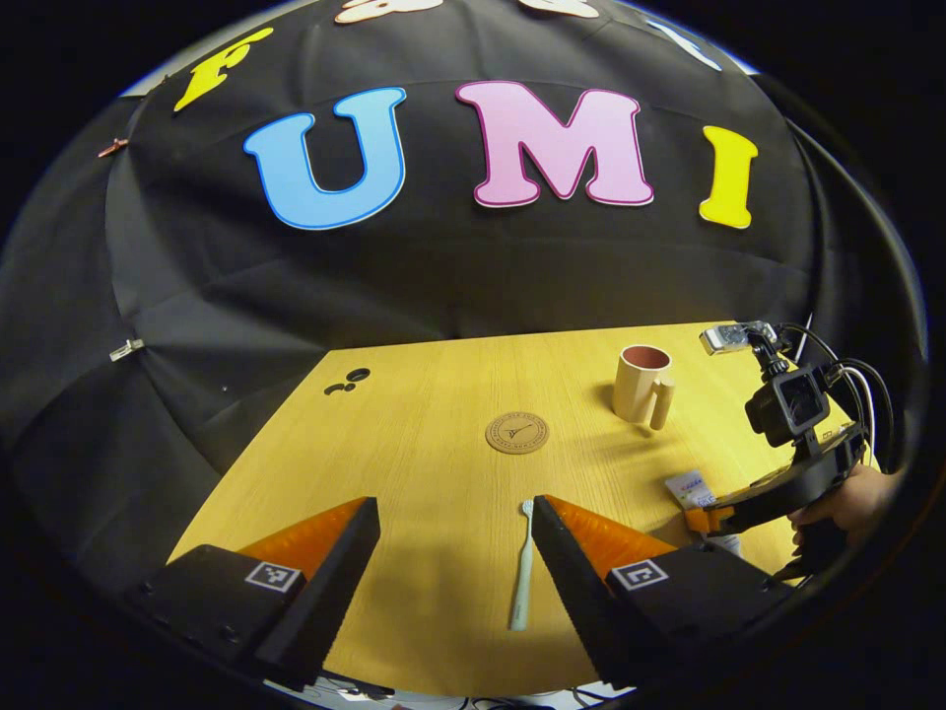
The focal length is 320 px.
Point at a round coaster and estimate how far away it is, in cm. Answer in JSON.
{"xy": [516, 432], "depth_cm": 41.4}
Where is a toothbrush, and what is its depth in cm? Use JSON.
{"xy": [523, 567], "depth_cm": 23.0}
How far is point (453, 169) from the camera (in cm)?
46.1
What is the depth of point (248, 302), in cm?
59.7
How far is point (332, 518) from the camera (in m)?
0.12
